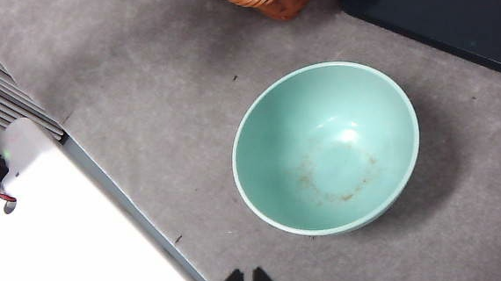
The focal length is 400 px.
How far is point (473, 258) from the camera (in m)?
0.246
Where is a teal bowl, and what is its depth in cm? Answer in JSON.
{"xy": [325, 146], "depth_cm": 31.0}
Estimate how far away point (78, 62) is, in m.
0.478
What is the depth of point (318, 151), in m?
0.311
